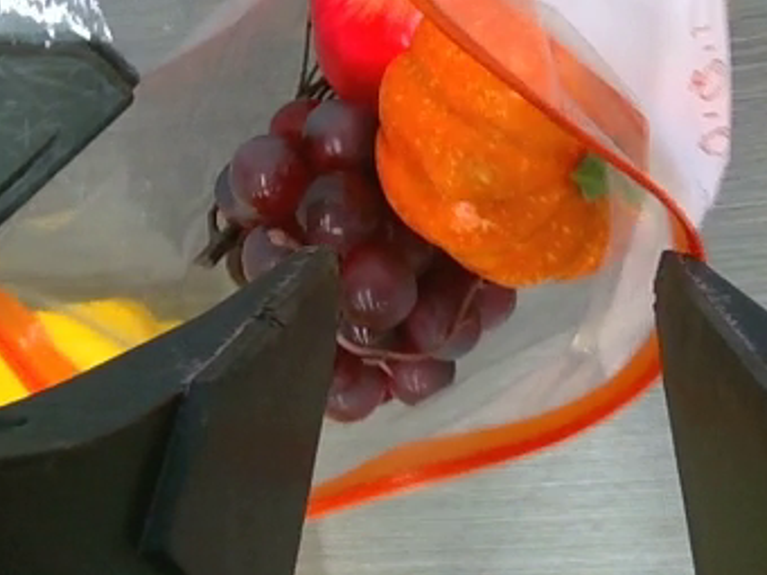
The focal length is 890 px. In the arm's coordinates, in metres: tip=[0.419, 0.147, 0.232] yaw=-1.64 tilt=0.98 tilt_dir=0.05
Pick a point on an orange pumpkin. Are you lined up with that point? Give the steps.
Orange pumpkin: pixel (501, 188)
Going straight down, the gripper lands at: (537, 271)
Gap right in the picture ≈ -0.006 m
Gap up in the picture ≈ 0.018 m
Picture right, in the arm's axes = (cos(yaw), sin(yaw)) = (cos(-1.64), sin(-1.64)) = (-0.069, -0.998)
Picture up, in the arm's axes = (-sin(yaw), cos(yaw)) = (0.998, -0.069)
Move = gap right × picture right + gap up × picture up = -0.006 × (-0.069, -0.998) + 0.018 × (0.998, -0.069) = (0.018, 0.005) m
Target = tip + move = (0.419, 0.147) + (0.018, 0.005) = (0.437, 0.152) m
Distance to move = √(0.018² + 0.005²) = 0.019 m
Lined up (within 0.02 m)? 0.019 < 0.02, so yes
